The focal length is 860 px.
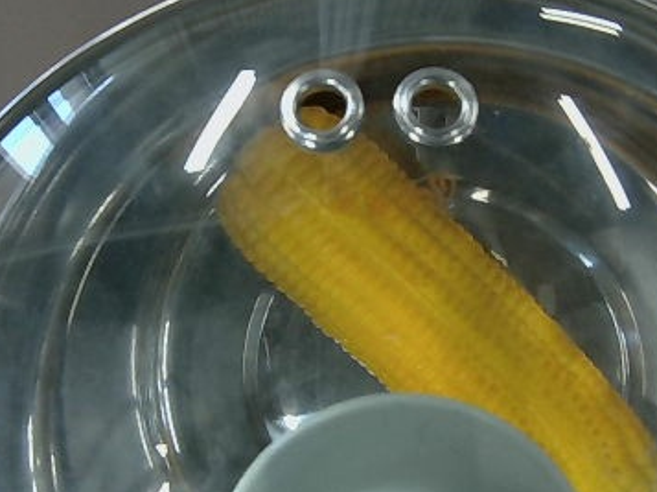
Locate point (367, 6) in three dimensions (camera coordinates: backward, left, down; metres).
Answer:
(-0.201, -0.009, -0.056)

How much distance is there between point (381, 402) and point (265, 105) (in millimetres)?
93

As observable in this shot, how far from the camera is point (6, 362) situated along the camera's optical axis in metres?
0.22

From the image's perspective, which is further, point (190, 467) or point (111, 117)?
point (190, 467)

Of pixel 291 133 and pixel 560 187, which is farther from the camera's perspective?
pixel 560 187

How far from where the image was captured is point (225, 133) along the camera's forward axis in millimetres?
224

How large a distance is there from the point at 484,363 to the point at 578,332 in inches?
1.80

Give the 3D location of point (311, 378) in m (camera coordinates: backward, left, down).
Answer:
(-0.295, 0.006, 0.046)

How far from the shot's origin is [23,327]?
0.22 m

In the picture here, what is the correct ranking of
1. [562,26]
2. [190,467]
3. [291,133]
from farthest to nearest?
[190,467] > [291,133] > [562,26]

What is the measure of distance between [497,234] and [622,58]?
7.7 cm

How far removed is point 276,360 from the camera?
0.959 ft

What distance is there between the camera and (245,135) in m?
0.23

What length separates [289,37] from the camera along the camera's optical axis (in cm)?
20.7

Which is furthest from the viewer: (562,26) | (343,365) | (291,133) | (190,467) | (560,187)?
(343,365)

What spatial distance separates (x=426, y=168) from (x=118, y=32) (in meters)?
0.09

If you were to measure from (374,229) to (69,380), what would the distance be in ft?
0.30

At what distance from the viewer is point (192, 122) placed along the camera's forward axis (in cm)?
21.7

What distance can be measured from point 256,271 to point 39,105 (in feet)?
0.34

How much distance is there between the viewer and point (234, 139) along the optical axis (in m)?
0.23

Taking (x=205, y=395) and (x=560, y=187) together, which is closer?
(x=560, y=187)

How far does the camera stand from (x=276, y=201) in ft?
0.78

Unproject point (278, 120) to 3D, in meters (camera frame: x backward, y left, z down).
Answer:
(-0.225, 0.013, -0.033)
